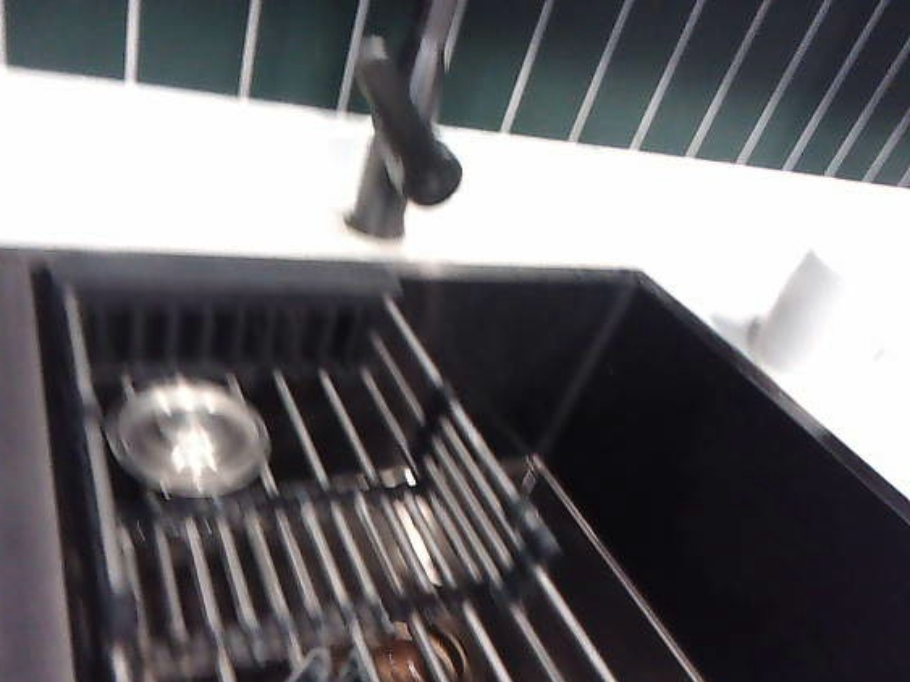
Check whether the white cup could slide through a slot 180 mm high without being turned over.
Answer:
yes
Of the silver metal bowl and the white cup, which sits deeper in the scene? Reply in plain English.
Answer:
Looks like the white cup.
